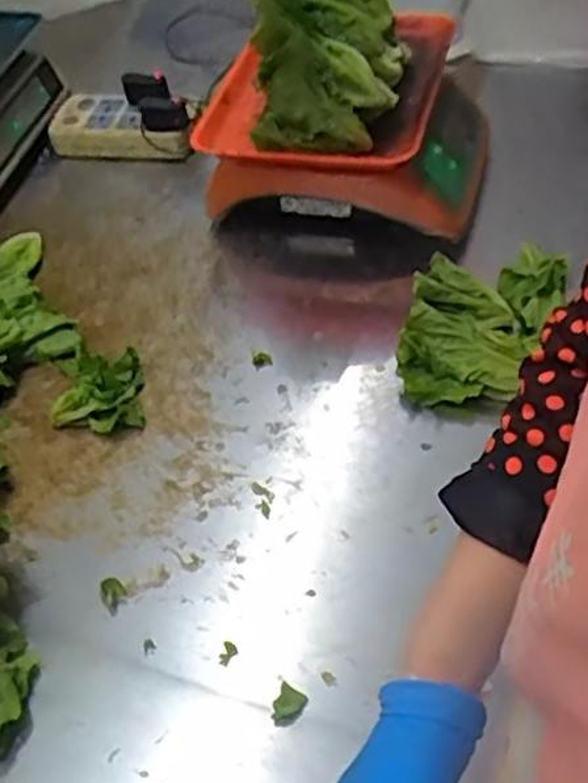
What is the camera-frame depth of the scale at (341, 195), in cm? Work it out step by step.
Edge pixels: (191, 144), (489, 144)
Physical size parallel to the image plane ≈ 33.2 cm
Size in the image = 489 − 191 = 298 px
Focal length ≈ 800 px
Distance from the camera = focal length × physical size / size in the image = 800 × 33.2 / 298 = 89.1 cm
